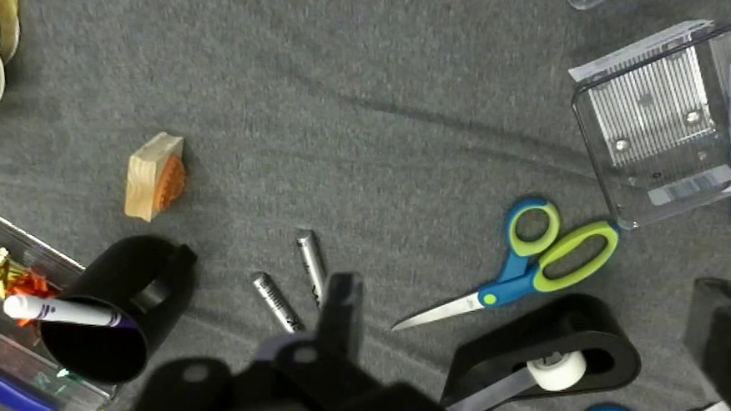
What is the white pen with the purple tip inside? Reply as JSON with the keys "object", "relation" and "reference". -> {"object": "white pen with purple tip", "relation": "in", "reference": "black mug"}
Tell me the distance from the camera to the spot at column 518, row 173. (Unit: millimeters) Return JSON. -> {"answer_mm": 457}
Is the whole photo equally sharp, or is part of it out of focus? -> The dark gripper at the bottom edge is blurry, while the objects on the cloth are clearer.
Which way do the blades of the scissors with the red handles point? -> The scissors' handles are blue and lime green, not red, and the blades point to the left.
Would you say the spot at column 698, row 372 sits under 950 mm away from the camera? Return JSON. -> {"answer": true}
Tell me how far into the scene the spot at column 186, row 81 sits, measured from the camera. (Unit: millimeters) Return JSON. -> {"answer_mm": 471}
